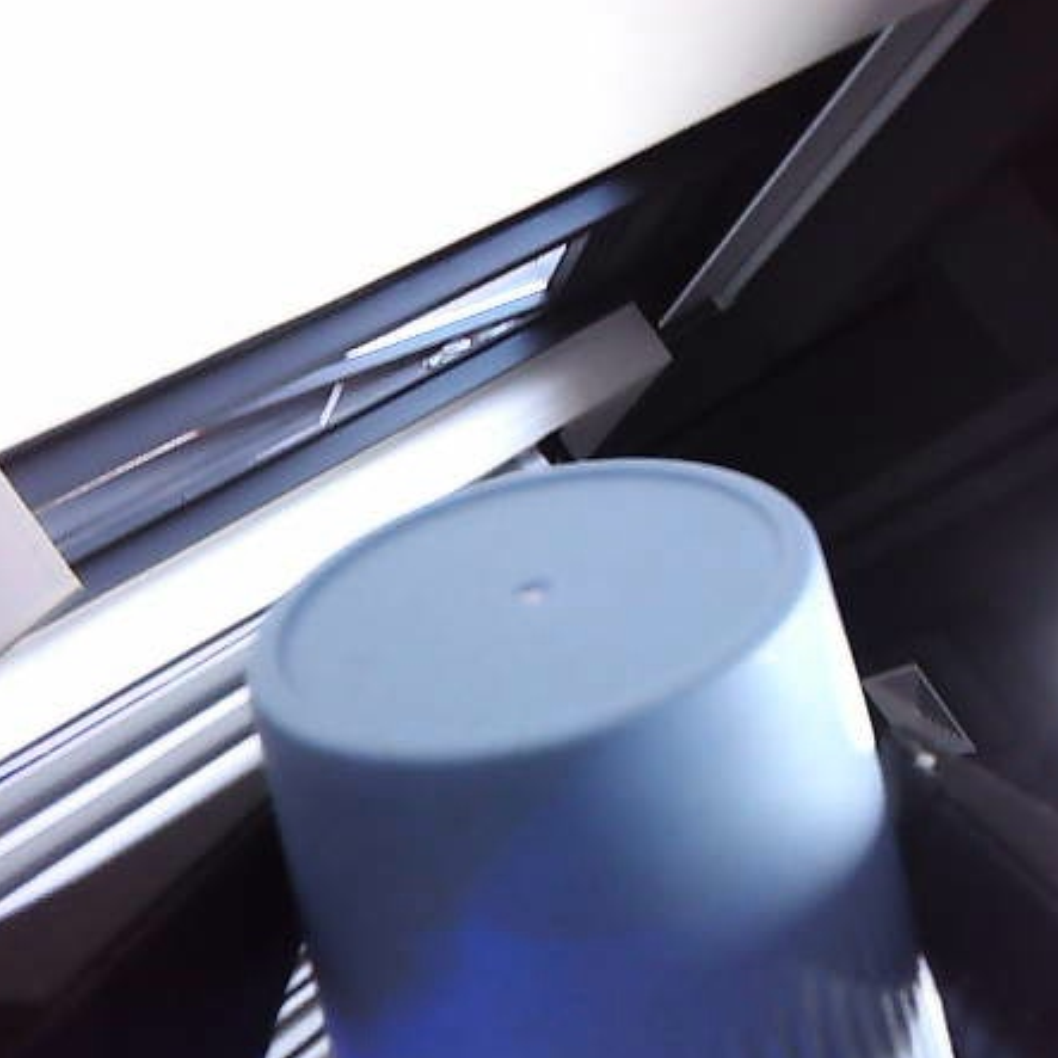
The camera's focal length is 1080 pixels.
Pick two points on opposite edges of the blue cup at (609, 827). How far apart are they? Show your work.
Actual size: about 5.7 cm
Edges: (299, 902), (882, 763)
Size in the image = sqrt((882 - 299)^2 + (902 - 763)^2) = 599 px
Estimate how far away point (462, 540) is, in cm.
11.2
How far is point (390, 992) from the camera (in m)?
0.10
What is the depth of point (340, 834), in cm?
9.3
